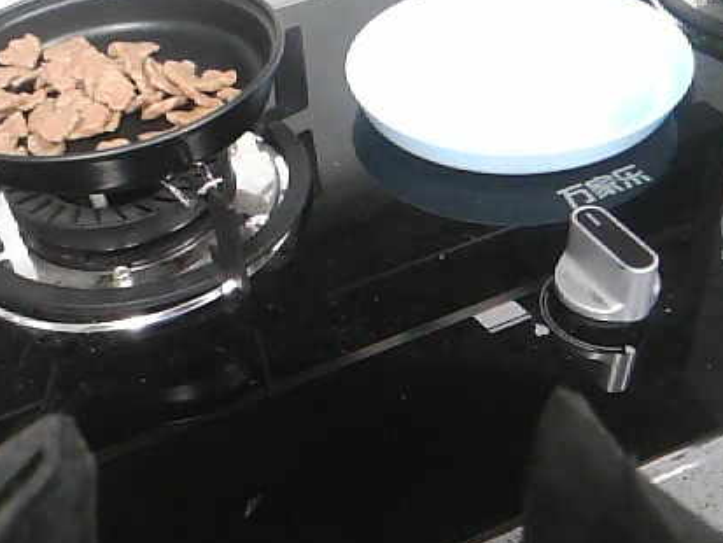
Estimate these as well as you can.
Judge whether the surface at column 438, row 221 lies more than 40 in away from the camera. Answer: no
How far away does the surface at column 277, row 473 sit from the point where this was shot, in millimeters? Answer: 319 mm
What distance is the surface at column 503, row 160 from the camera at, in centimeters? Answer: 43.1 cm
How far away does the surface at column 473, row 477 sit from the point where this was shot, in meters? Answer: 0.313 m
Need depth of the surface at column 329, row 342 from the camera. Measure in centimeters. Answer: 36.5 cm
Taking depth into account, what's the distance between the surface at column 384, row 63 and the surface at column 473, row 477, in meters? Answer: 0.264 m
